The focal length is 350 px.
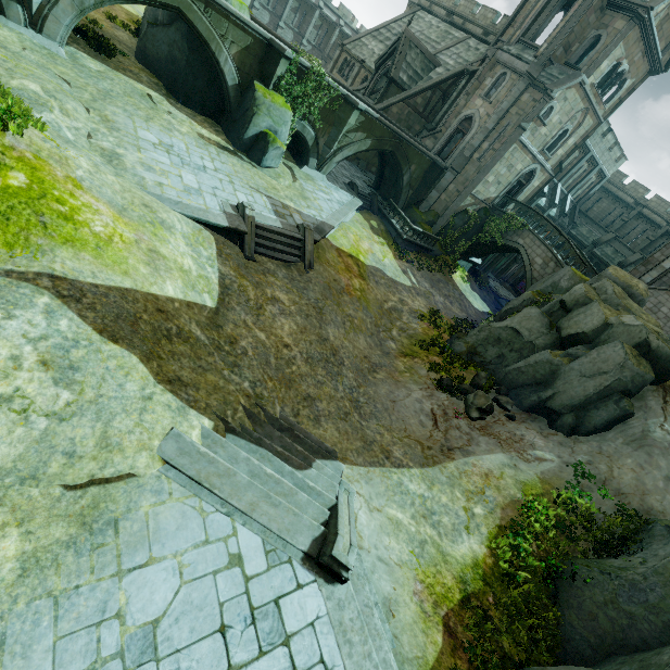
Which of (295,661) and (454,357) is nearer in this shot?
(295,661)

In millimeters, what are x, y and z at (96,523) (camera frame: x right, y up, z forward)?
(-3568, -2824, 5195)

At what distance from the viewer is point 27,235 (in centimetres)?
681

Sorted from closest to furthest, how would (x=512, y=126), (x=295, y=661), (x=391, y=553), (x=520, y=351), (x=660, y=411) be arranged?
(x=295, y=661), (x=391, y=553), (x=660, y=411), (x=520, y=351), (x=512, y=126)

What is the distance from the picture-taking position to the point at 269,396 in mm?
9805

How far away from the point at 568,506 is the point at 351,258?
14687mm

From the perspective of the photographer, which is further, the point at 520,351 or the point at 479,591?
the point at 520,351

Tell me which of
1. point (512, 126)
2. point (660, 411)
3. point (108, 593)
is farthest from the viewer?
point (512, 126)

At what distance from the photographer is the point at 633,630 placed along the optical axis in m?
7.65

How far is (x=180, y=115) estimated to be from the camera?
57.1ft

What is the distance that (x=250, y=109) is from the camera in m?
17.9

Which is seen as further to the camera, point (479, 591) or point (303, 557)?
point (479, 591)

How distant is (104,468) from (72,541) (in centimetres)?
106

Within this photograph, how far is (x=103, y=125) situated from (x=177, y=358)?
10633 millimetres

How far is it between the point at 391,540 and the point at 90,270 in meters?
9.39

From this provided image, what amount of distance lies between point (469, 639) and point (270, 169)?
67.8 ft

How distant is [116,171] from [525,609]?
17098mm

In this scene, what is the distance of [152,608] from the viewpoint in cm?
493

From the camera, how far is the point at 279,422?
30.2ft

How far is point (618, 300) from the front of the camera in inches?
630

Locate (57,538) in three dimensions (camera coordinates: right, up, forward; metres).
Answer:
(-3.89, -2.85, 4.87)

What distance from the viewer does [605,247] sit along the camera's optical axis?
3796 centimetres

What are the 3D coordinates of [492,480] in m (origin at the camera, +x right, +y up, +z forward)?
(5.16, -4.77, 11.33)
